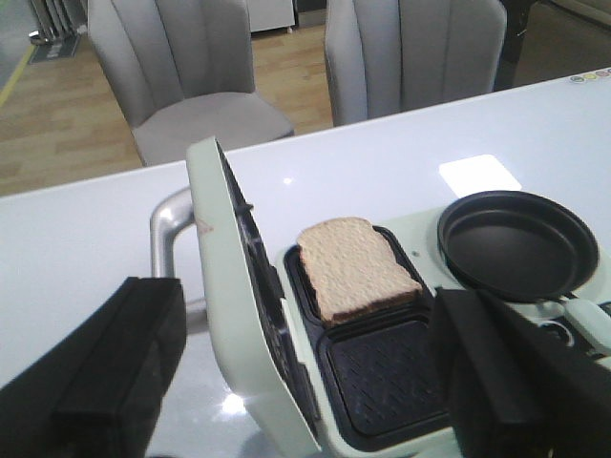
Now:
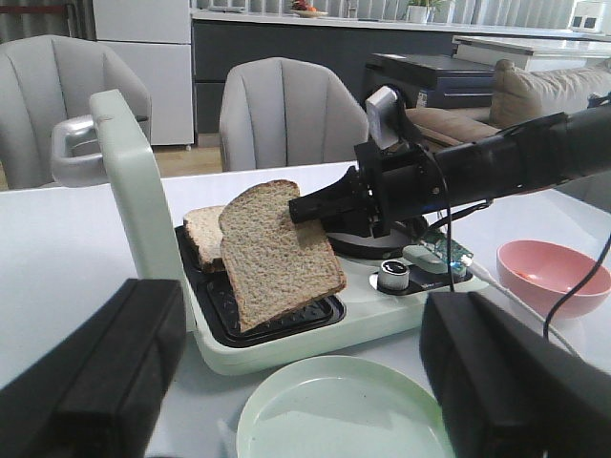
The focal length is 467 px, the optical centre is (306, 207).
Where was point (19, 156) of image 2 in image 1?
[130, 87]
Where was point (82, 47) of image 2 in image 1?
out of view
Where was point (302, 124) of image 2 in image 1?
[419, 28]
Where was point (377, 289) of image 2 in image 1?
hidden
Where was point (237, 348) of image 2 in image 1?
[365, 452]
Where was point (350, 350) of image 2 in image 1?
hidden
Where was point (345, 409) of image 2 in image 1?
out of view
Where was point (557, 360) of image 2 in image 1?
on the gripper
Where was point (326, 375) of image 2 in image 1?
out of view
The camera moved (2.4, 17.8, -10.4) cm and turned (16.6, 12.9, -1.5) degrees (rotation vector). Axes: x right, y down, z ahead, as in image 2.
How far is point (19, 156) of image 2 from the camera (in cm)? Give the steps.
Same point in image 1: (130, 87)
Lens distortion: small
Corrected for the turn = (130, 87) rotated by (-16.6, -12.9, 1.5) degrees = (7, 213)
Disparity in y = 213 - 156 = 57 px
Pixels from centre = 213 - 207 = 6 px
Depth = (focal length × move down - pixels from centre × move ahead) / disparity = (467 × 17.8 - 6 × (-10.4)) / 57 = (8312.6 - (-62.4)) / 57 = 8375 / 57 = 146.9 cm
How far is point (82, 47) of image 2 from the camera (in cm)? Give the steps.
Same point in image 1: out of view, so can't triangulate
Depth ≈ 158.6 cm
